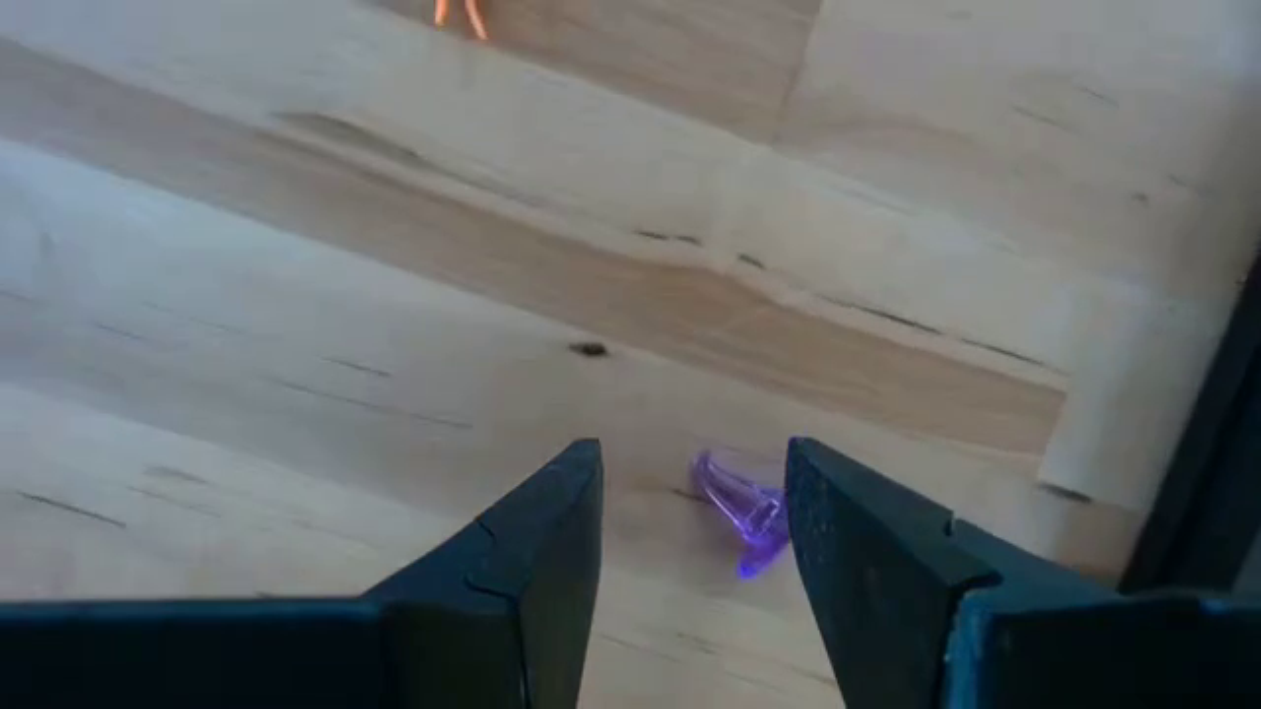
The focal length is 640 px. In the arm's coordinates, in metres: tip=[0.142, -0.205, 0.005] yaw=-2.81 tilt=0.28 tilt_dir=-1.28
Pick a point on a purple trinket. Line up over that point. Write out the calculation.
Purple trinket: pixel (739, 507)
Going straight down, the gripper lands at: (694, 439)
Gap right in the picture ≈ 0.009 m
Gap up in the picture ≈ -0.014 m
Picture right, in the arm's axes = (cos(yaw), sin(yaw)) = (cos(-2.81), sin(-2.81)) = (-0.946, -0.326)
Picture up, in the arm's axes = (-sin(yaw), cos(yaw)) = (0.326, -0.946)
Move = gap right × picture right + gap up × picture up = 0.009 × (-0.946, -0.326) + (-0.014) × (0.326, -0.946) = (-0.013, 0.010) m
Target = tip + move = (0.142, -0.205) + (-0.013, 0.010) = (0.129, -0.195) m
Distance to move = √((-0.013)² + 0.010²) = 0.016 m
Lined up to begin with (within 0.02 m)? 0.016 < 0.02, so yes
